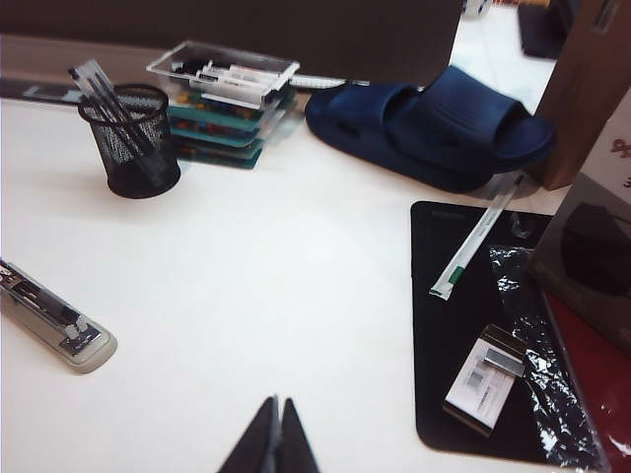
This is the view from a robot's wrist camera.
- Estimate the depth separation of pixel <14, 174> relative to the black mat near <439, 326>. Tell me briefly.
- Relative to the camera, pixel <14, 174> is deeper than the black mat near <439, 326> by 12.9 centimeters.
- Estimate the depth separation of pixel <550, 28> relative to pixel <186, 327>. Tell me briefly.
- Relative to the camera, pixel <550, 28> is deeper than pixel <186, 327> by 58.2 centimeters.
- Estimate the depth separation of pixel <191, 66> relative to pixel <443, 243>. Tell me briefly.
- Relative to the camera, pixel <191, 66> is deeper than pixel <443, 243> by 13.1 centimeters.
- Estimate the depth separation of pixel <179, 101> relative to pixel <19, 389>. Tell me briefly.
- Relative to the camera, pixel <179, 101> is deeper than pixel <19, 389> by 24.4 centimeters.
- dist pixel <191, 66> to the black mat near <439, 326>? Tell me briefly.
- From pixel <191, 66> to the black mat near <439, 326> it is 47.5 centimeters.
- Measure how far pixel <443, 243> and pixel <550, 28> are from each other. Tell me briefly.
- The distance separating pixel <443, 243> and pixel <550, 28> is roughly 76.7 centimeters.
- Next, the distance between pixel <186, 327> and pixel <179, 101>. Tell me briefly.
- distance from pixel <186, 327> to pixel <179, 101> is roughly 32.9 centimeters
